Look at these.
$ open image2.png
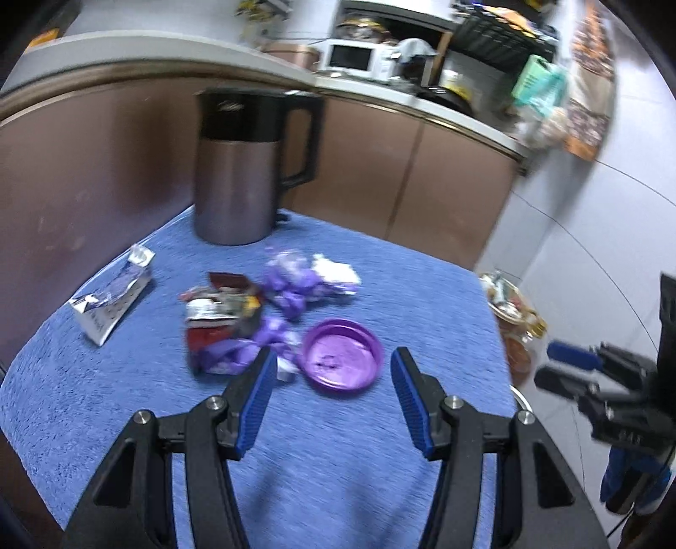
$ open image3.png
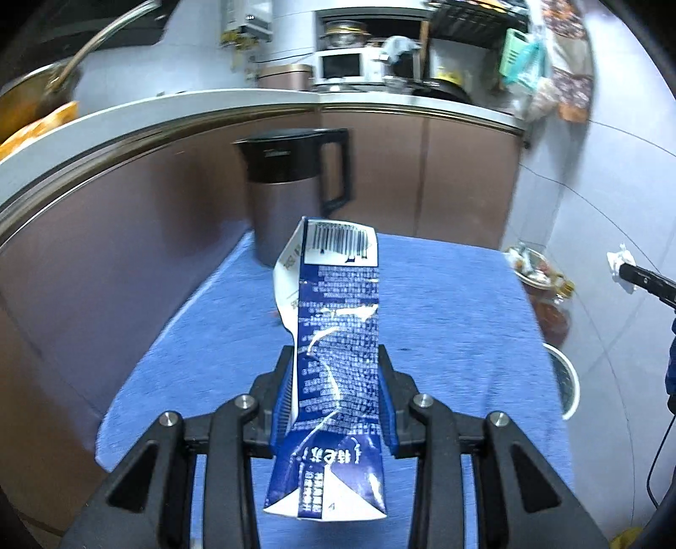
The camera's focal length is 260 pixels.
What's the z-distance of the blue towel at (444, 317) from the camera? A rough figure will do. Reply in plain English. About 37 cm from the camera.
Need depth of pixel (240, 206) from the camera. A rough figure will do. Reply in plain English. Roughly 55 cm from the viewpoint.
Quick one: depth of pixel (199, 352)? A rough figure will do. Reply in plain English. 33 cm.
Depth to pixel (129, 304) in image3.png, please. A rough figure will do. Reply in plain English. The depth is 29 cm.
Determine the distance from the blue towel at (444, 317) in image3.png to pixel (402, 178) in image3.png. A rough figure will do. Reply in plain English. Just about 87 cm.
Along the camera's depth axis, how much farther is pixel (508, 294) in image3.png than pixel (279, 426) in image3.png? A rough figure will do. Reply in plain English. By about 32 cm.
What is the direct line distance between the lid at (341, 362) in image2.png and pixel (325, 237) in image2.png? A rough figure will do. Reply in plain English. The distance is about 26 cm.
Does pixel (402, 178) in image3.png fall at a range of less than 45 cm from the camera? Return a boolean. False
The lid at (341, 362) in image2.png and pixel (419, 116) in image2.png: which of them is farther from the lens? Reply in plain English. Pixel (419, 116) in image2.png is the farther one.
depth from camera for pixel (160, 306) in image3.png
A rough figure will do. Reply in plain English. Around 36 cm.
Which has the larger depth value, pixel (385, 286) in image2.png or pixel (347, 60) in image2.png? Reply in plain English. Pixel (347, 60) in image2.png, by depth.
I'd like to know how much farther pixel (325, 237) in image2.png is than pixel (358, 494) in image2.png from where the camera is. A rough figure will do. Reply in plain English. Around 30 cm, I think.
